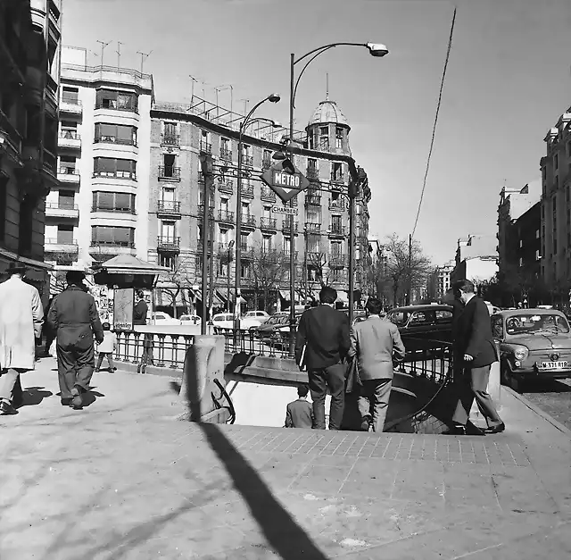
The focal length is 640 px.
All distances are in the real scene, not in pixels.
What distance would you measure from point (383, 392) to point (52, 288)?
4157cm

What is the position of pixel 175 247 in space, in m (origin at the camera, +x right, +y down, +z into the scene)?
(-9.20, -2.68, 53.56)

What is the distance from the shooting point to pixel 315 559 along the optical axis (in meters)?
3.68

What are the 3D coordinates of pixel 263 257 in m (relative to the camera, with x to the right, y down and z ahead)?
(-2.03, -2.08, 59.66)

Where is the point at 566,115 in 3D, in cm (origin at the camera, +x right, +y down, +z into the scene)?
(3002, -1751, 6838)

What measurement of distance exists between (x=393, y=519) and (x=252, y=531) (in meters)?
0.96

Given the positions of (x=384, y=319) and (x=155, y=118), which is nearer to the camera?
(x=384, y=319)

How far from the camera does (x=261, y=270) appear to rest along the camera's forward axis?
58.8 meters

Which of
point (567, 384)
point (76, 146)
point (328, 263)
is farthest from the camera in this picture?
point (328, 263)

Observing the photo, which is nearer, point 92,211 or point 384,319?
point 384,319

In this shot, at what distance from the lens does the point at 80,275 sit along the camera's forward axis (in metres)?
8.73

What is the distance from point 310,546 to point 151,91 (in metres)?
52.8

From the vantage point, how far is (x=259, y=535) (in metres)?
4.03

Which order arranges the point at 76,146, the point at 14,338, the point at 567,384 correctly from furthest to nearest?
1. the point at 76,146
2. the point at 567,384
3. the point at 14,338

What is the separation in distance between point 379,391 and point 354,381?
26.1 inches

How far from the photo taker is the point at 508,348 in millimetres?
13047

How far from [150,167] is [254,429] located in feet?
158

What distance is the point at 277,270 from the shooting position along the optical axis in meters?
59.7

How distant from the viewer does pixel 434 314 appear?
917 inches

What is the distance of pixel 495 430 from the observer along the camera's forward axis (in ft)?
24.3

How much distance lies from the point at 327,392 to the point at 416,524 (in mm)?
4108

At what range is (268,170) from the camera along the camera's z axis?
13.1 meters
